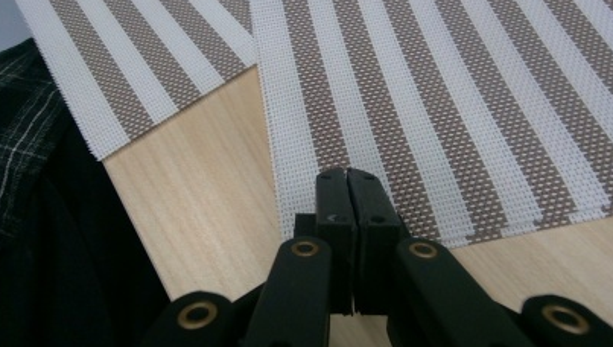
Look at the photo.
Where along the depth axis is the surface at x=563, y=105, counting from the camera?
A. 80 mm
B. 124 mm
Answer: B
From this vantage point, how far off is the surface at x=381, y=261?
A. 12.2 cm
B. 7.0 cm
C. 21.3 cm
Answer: B
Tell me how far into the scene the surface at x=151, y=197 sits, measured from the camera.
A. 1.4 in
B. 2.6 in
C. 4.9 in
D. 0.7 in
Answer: C
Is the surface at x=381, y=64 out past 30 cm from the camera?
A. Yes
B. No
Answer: B
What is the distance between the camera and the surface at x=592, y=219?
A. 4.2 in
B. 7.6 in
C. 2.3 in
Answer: A
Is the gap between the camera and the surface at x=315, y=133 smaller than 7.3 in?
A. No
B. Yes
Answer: B
